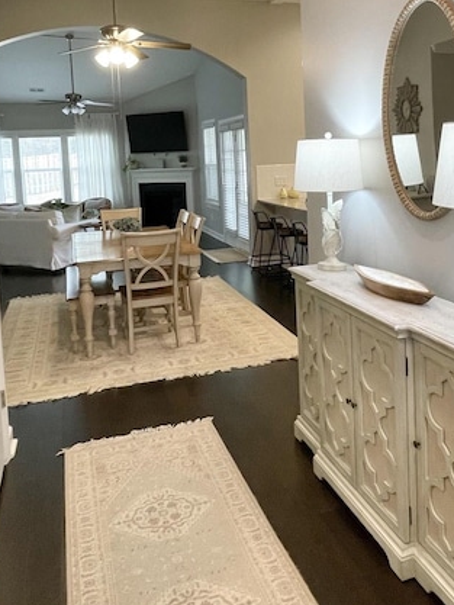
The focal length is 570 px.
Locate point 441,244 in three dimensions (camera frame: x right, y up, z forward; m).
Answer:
(0.90, 0.25, 2.30)

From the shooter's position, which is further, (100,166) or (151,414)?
(100,166)

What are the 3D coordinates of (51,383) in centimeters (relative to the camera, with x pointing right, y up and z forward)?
(-120, -51, 426)

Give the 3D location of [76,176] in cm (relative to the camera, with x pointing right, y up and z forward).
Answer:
(-312, 271, 1194)

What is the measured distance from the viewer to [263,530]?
8.35 feet

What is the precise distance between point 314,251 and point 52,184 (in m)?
9.56

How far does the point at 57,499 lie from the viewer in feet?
9.68

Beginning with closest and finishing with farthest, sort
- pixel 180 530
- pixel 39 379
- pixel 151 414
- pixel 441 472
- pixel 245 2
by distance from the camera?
pixel 441 472, pixel 180 530, pixel 151 414, pixel 39 379, pixel 245 2

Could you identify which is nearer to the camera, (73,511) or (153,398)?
(73,511)

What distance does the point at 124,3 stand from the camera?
251 inches

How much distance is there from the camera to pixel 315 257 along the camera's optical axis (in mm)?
3463

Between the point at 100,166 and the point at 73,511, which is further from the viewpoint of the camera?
the point at 100,166

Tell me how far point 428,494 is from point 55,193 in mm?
11138

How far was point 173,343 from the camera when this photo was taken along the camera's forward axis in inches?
191

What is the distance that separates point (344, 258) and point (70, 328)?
3.17m

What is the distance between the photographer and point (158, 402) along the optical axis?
12.5 feet

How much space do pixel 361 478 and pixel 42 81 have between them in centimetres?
1017

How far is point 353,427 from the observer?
2.50 metres

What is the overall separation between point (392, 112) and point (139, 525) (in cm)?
211

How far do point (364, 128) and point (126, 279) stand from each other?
2.32m

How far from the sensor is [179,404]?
12.4 ft

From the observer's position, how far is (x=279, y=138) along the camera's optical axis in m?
7.38

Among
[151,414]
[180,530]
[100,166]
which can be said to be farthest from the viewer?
[100,166]
